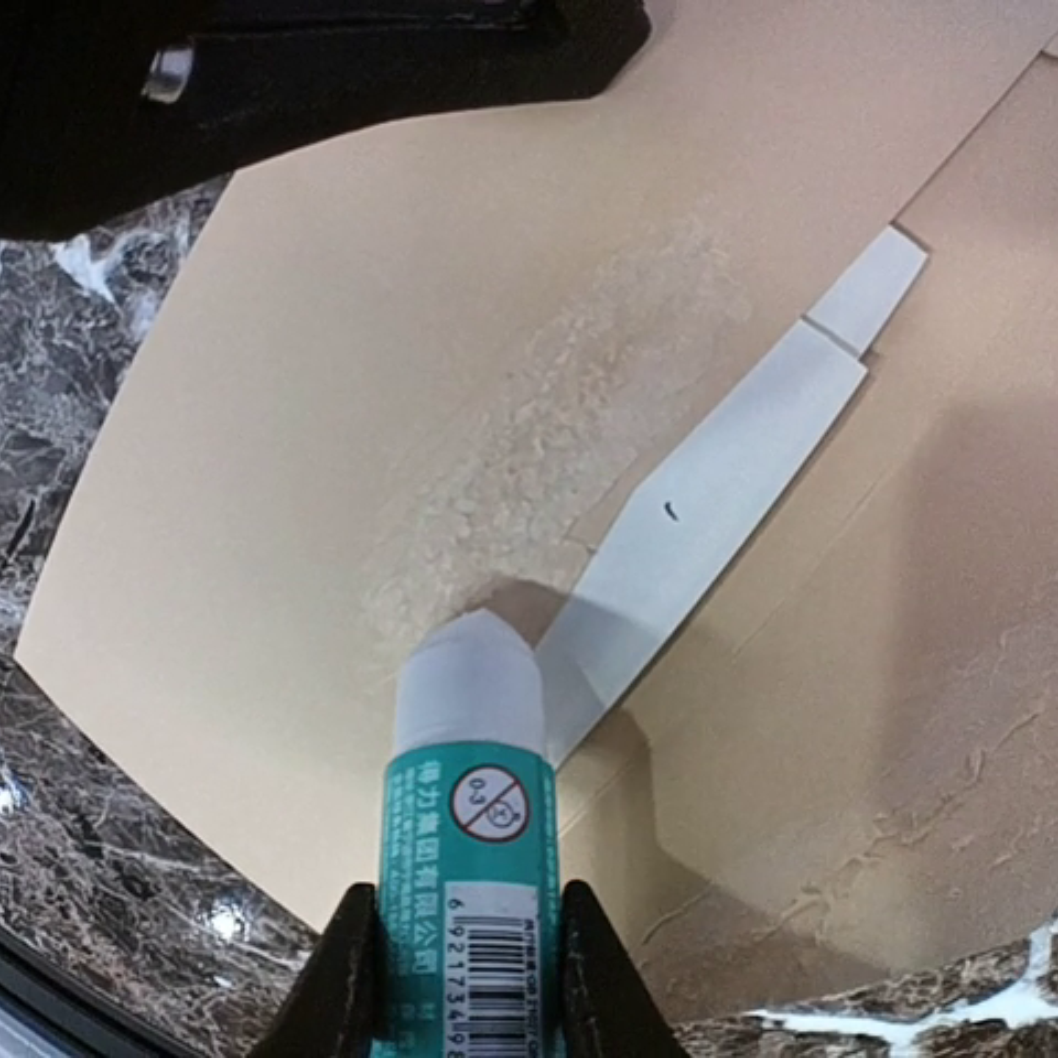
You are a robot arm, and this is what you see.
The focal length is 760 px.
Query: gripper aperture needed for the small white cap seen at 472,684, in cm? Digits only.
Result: 1.9
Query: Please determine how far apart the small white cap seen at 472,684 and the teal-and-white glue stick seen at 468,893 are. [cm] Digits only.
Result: 2.8
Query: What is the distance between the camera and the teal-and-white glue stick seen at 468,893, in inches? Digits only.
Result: 3.0
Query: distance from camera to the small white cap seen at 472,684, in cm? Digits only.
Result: 9.6
